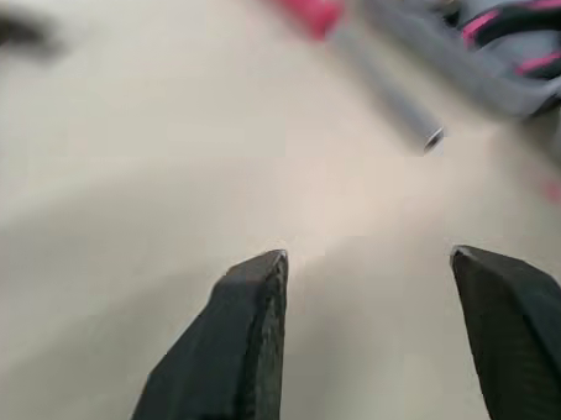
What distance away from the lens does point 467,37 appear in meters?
0.217

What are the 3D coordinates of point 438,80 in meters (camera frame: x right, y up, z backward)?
(0.073, 0.059, -0.218)

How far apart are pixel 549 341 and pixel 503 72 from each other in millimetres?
169

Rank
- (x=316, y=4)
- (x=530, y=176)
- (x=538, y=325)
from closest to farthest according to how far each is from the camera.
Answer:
(x=538, y=325) → (x=530, y=176) → (x=316, y=4)

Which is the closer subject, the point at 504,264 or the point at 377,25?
the point at 504,264

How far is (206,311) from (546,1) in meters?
0.258

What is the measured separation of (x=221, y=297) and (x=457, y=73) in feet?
0.584

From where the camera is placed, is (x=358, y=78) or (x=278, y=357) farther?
(x=358, y=78)

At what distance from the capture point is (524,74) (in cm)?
20.0

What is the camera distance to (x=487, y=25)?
22.1 cm

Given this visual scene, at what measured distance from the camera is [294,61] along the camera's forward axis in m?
0.220

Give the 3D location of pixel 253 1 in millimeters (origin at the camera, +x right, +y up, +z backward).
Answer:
(-13, 107, -252)

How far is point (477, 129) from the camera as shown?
198 mm

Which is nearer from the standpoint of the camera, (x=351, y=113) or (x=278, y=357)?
(x=278, y=357)

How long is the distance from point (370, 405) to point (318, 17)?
0.626 ft

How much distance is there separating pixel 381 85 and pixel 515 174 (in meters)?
0.069

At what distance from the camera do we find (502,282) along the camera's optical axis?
7.5cm

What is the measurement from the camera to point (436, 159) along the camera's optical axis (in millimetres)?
185

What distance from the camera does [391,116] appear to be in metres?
0.199

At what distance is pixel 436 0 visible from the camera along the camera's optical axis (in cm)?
24.0

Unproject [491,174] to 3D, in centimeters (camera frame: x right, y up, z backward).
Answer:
(8.2, 1.4, -18.2)

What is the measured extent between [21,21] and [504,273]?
9.27 inches

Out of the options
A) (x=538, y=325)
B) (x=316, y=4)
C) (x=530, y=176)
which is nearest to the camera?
(x=538, y=325)
